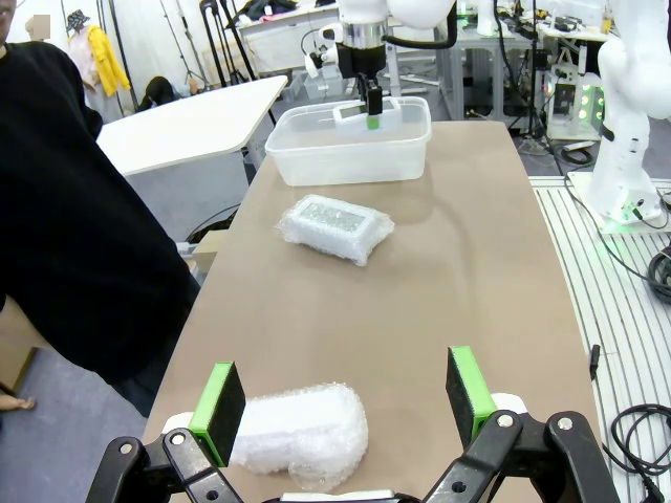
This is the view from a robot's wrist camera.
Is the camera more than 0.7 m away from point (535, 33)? yes
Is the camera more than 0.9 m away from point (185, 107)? yes
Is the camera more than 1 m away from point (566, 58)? yes
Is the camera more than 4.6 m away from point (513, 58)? no
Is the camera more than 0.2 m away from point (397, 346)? yes
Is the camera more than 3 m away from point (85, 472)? no
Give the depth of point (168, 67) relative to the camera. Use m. ~3.95 m
